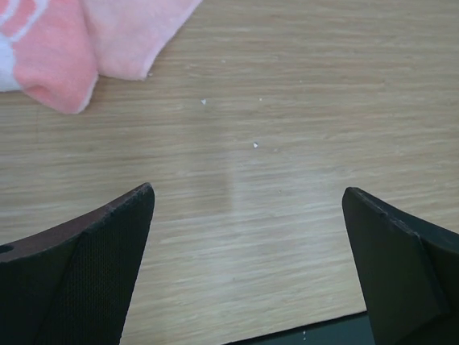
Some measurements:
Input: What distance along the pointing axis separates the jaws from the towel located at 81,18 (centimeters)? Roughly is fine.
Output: 21
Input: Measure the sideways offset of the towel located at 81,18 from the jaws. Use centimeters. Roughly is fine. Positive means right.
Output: -16
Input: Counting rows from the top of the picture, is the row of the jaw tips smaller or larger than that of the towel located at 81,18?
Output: larger
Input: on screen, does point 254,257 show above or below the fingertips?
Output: below
